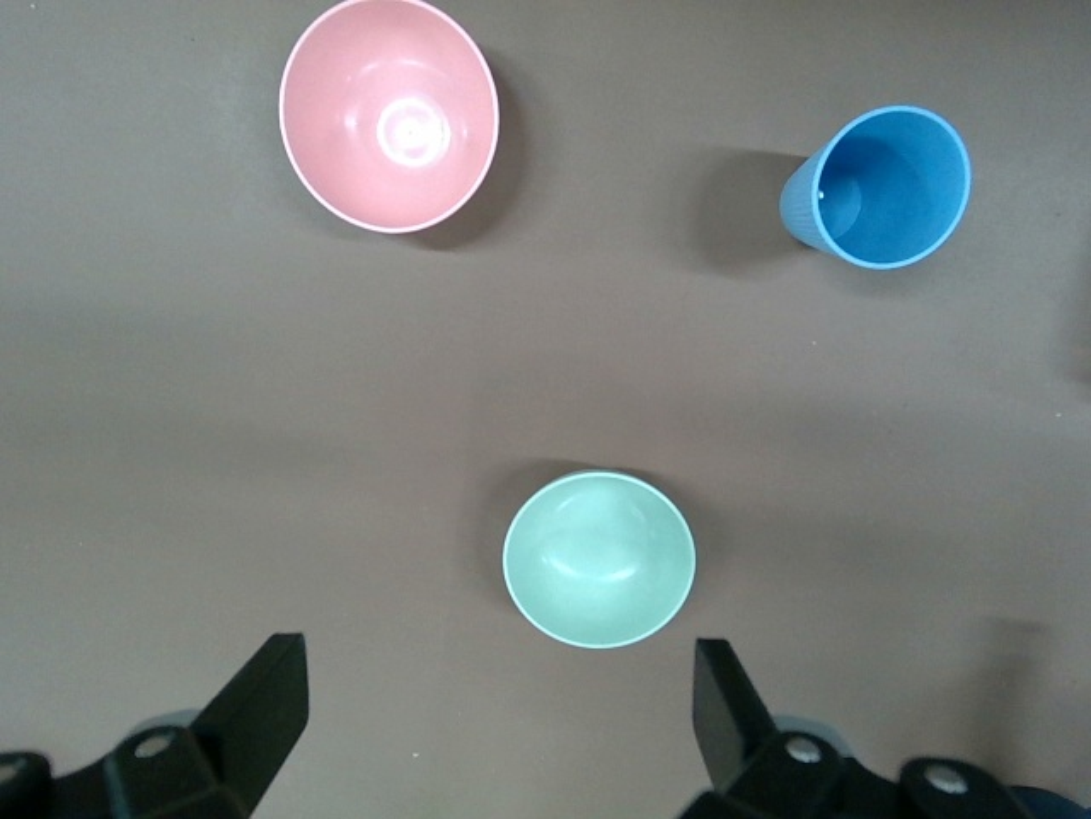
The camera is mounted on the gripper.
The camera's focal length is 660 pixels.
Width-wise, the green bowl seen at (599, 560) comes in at 139 mm.
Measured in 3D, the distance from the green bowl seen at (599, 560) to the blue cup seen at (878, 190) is 325 mm.
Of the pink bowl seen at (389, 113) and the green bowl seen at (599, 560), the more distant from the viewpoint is the green bowl.
